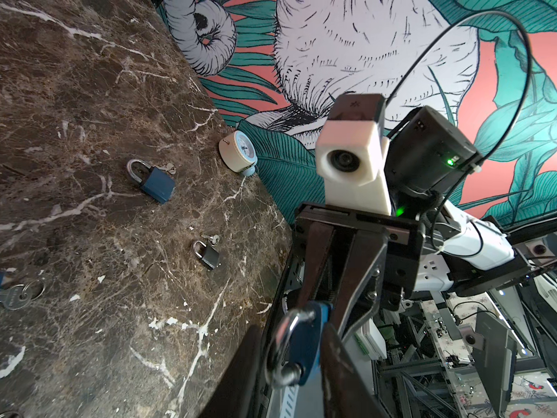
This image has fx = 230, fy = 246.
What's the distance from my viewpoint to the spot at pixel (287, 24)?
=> 58 centimetres
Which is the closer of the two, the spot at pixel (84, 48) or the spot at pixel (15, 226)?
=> the spot at pixel (15, 226)
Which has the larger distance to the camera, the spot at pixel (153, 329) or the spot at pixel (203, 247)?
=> the spot at pixel (203, 247)
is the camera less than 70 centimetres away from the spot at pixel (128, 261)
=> yes
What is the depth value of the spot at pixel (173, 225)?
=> 38 centimetres
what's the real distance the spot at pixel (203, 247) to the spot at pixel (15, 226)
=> 22 centimetres
